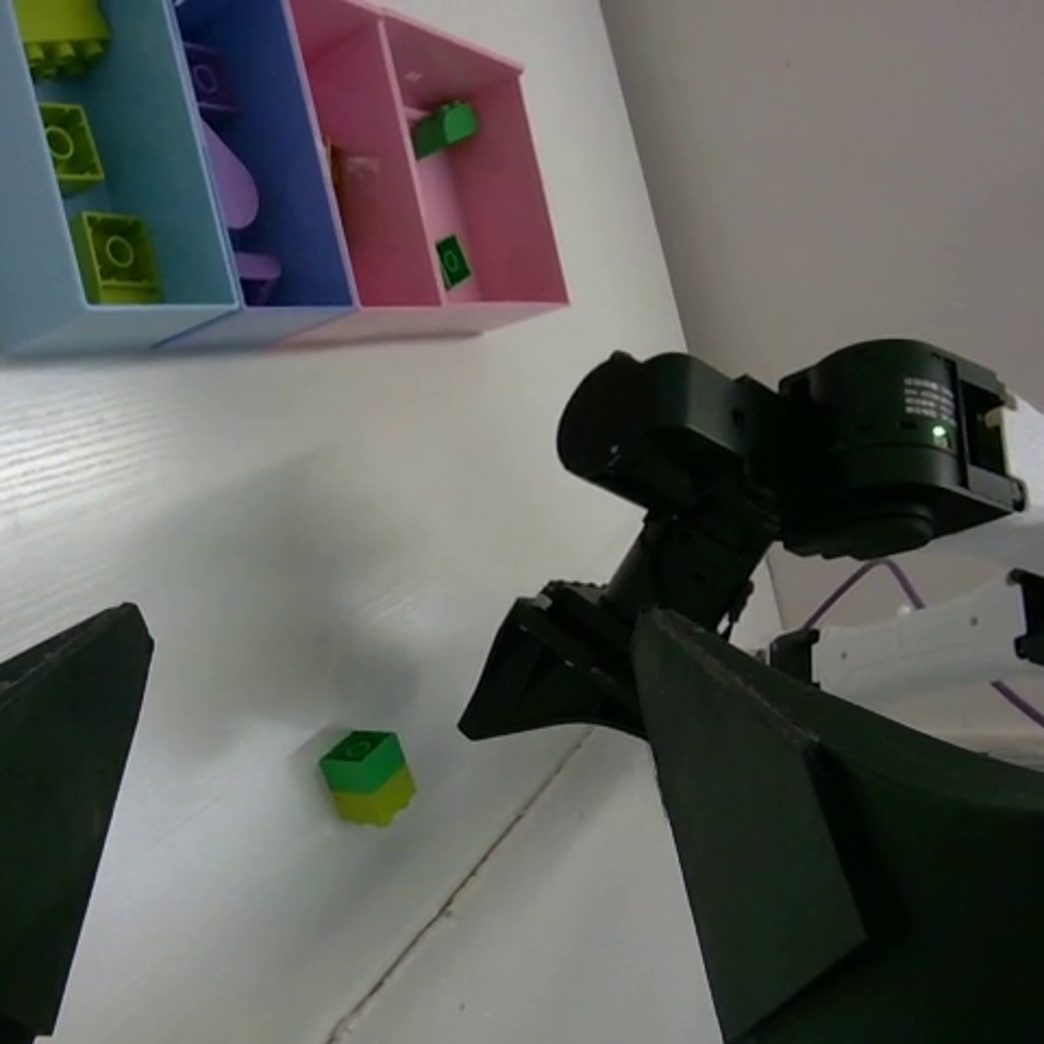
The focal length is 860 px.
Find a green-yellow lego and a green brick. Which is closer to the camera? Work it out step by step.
Green-yellow lego: pixel (366, 771), depth ~ 44.3 cm
Green brick: pixel (72, 146), depth ~ 36.5 cm
Depths: 36.5 < 44.3
Answer: green brick
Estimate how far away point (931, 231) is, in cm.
82.1
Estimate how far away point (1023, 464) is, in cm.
33.9
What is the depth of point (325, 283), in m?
0.42
